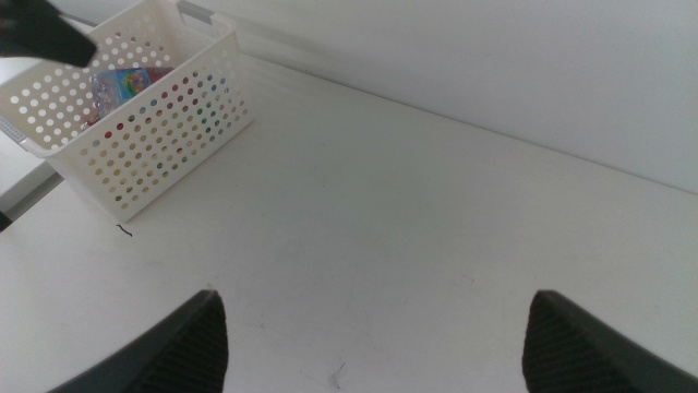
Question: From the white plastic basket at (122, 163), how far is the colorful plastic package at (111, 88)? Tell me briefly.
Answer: My estimate is 11.4 cm.

